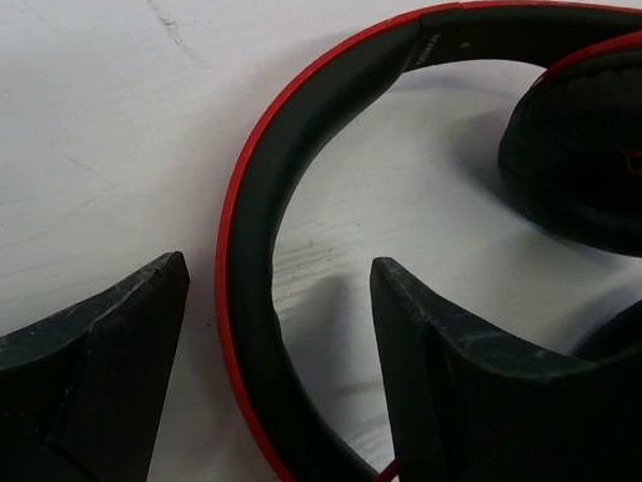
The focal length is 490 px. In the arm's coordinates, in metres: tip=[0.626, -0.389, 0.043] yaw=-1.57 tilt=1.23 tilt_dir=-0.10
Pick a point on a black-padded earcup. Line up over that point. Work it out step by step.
Black-padded earcup: pixel (601, 151)
Spot straight below the gripper: (271, 271)
Error right in the image ≈ 0.083 m
Error up in the image ≈ 0.028 m
Image right, in the arm's axes = (cos(yaw), sin(yaw)) = (cos(-1.57), sin(-1.57)) = (0.001, -1.000)
Image up, in the arm's axes = (-sin(yaw), cos(yaw)) = (1.000, 0.001)
Move = error right × image right + error up × image up = 0.083 × (0.001, -1.000) + 0.028 × (1.000, 0.001) = (0.028, -0.083) m
New position = tip + move = (0.626, -0.389) + (0.028, -0.083) = (0.654, -0.472) m
Length of the move = √(0.028² + (-0.083)²) = 0.088 m
Lined up before moving (within 0.02 m)? 0.088 ≥ 0.02, so no
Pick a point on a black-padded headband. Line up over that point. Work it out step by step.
Black-padded headband: pixel (537, 33)
Spot straight below the gripper: (271, 271)
Error right in the image ≈ 0.077 m
Error up in the image ≈ 0.074 m
Image right, in the arm's axes = (cos(yaw), sin(yaw)) = (cos(-1.57), sin(-1.57)) = (0.001, -1.000)
Image up, in the arm's axes = (-sin(yaw), cos(yaw)) = (1.000, 0.001)
Move = error right × image right + error up × image up = 0.077 × (0.001, -1.000) + 0.074 × (1.000, 0.001) = (0.074, -0.077) m
New position = tip + move = (0.626, -0.389) + (0.074, -0.077) = (0.700, -0.466) m
Length of the move = √(0.074² + (-0.077)²) = 0.107 m
Lined up before moving (within 0.02 m)? 0.107 ≥ 0.02, so no
